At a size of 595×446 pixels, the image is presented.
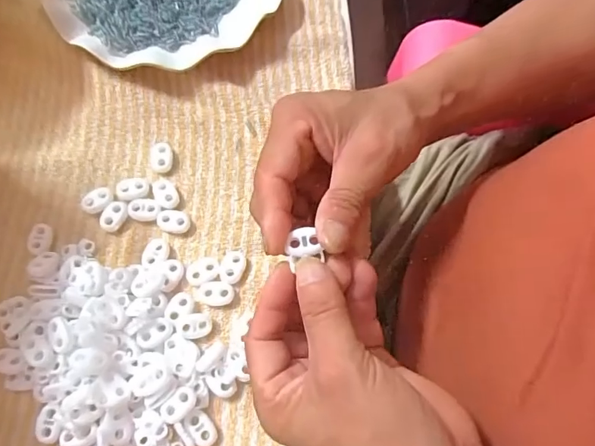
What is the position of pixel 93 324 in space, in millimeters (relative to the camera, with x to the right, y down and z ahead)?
(-119, 59, 251)

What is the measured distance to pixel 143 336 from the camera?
0.861ft

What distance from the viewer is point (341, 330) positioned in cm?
21.2

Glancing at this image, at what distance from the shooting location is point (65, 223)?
30.1 centimetres

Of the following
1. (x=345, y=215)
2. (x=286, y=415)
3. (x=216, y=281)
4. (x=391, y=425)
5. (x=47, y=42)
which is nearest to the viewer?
(x=391, y=425)

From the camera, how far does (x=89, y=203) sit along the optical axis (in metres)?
0.300

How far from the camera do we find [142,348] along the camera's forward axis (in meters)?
0.261

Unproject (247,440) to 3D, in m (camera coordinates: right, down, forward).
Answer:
(-0.029, 0.127, 0.256)

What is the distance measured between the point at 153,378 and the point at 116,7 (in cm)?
28.5

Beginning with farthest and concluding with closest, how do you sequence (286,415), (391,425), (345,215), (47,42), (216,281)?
(47,42) > (216,281) > (345,215) > (286,415) > (391,425)

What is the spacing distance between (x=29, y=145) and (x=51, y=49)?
9.6cm

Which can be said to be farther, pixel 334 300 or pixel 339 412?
pixel 334 300

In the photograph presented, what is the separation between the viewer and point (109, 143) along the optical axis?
0.330 metres

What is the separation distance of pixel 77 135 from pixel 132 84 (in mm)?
57

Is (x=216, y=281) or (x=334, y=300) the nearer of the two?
(x=334, y=300)

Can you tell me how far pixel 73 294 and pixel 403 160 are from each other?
0.676 ft

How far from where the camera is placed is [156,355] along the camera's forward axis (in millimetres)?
261

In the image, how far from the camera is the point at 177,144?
1.102 feet

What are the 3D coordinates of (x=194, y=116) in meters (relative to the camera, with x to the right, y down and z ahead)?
(-0.078, -0.079, 0.343)

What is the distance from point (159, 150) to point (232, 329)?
138mm

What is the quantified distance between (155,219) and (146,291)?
54mm

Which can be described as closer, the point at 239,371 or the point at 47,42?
the point at 239,371

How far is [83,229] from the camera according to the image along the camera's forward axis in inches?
11.85
